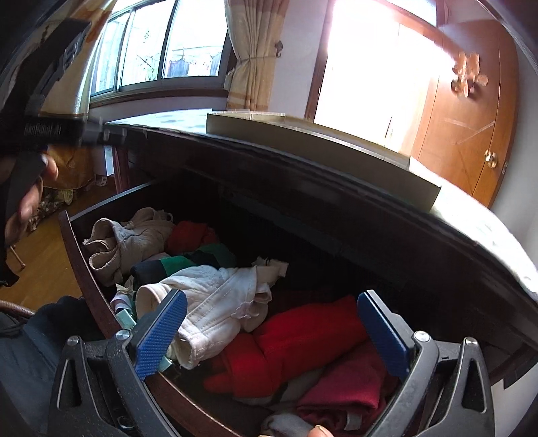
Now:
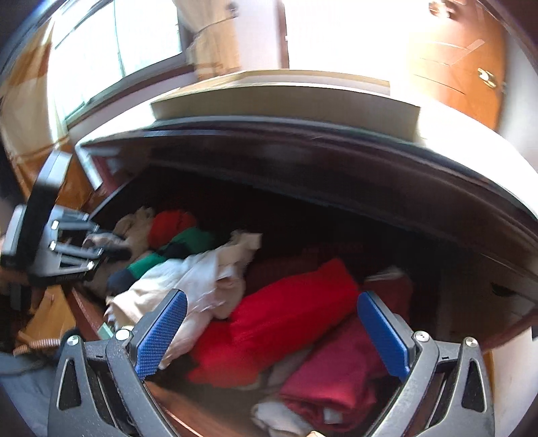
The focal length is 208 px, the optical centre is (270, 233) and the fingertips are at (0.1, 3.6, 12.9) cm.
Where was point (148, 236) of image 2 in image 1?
[167, 239]
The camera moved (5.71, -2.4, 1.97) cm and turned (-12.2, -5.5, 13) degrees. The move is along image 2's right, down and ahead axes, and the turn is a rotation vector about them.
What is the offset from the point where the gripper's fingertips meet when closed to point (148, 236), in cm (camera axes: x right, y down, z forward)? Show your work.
In image 1: (167, 239)
Lens distortion: too large to triangulate
Depth ≈ 28.7 cm
Right of the camera ≈ -19.3 cm
Down from the camera ≈ 0.5 cm
Offset = (right, down, depth) - fingertips = (-19.3, 0.5, 28.7) - (0.1, 3.6, 12.9) = (-19.4, -3.1, 15.8) cm
Would closing now pinch that exact spot? no
